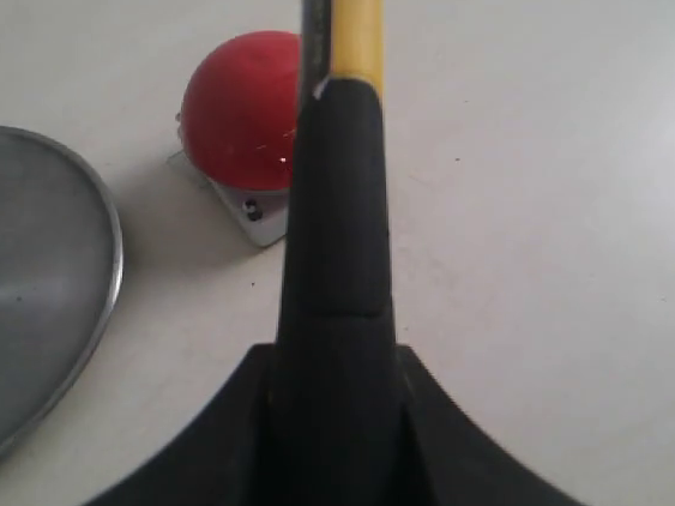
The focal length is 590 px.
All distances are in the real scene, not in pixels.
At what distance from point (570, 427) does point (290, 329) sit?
20.6 centimetres

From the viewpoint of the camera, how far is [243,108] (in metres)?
0.265

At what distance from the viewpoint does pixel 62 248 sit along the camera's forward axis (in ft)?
0.991

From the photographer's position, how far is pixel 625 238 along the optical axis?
0.975 feet

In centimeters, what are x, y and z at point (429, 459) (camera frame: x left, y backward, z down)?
(-1.1, -7.4, 2.5)

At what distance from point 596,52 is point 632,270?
0.149 m

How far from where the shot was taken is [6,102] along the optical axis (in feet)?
1.193

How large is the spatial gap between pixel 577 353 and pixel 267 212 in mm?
156

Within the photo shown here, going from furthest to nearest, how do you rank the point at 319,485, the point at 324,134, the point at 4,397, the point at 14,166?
1. the point at 14,166
2. the point at 4,397
3. the point at 324,134
4. the point at 319,485

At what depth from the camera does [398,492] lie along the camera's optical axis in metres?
0.070

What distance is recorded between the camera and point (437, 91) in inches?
13.81

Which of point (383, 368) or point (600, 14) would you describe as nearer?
point (383, 368)

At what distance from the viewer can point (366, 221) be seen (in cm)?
9.3

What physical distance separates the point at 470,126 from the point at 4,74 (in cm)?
29.6

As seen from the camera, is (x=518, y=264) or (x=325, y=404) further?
(x=518, y=264)

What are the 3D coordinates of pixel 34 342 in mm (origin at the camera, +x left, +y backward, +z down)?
(143, -280, 42)

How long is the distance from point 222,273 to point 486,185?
147 millimetres

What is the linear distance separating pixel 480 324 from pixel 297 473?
0.709ft

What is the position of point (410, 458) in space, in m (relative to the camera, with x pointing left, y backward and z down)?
(-0.009, -0.078, 0.026)

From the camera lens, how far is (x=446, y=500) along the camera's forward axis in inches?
2.58

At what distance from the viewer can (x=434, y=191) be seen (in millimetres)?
317

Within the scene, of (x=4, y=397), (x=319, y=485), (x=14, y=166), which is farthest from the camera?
(x=14, y=166)

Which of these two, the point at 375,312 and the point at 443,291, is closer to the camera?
the point at 375,312
